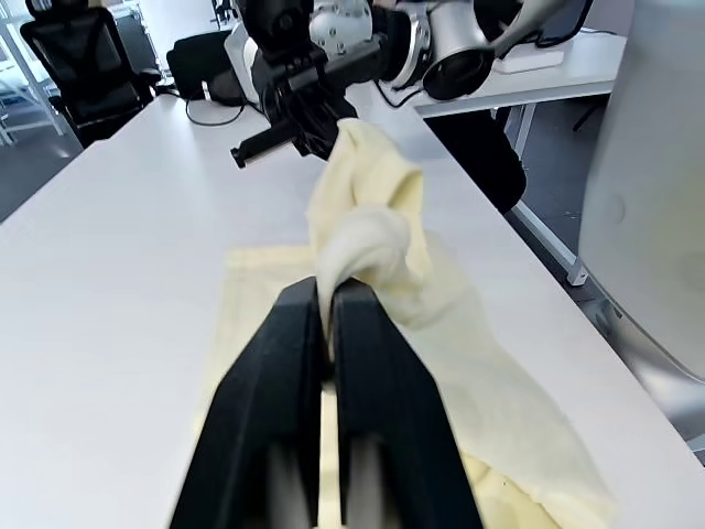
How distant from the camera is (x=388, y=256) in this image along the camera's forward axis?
95 millimetres

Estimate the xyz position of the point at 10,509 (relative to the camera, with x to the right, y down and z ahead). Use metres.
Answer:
(-0.235, 0.161, 0.221)

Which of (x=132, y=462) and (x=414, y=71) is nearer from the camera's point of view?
(x=132, y=462)

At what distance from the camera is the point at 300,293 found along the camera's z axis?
7.8 centimetres

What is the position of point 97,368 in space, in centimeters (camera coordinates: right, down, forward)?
(-23.4, 8.4, 31.1)

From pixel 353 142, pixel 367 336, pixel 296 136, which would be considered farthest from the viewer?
pixel 296 136

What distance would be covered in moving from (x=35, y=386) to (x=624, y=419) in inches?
18.94

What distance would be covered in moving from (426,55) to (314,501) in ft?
1.397

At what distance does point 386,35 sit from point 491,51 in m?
0.119

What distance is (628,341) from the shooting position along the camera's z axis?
0.272 metres

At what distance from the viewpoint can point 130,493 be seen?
0.736 ft

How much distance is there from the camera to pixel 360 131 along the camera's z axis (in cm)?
14.4

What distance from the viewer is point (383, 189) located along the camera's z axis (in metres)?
0.132

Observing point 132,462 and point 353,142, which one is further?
point 132,462

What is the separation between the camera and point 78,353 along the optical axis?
12.93 inches

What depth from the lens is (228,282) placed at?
0.384 m

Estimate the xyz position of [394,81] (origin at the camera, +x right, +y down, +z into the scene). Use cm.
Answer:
(5.2, -22.7, 38.5)

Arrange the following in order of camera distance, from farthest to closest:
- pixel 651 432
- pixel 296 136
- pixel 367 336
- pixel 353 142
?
1. pixel 296 136
2. pixel 651 432
3. pixel 353 142
4. pixel 367 336

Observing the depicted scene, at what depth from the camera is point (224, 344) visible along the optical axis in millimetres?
315

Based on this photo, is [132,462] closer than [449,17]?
Yes

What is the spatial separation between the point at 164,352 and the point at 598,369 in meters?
0.374

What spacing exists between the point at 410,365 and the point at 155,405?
11.24 inches

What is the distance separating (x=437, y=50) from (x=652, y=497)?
1.372ft
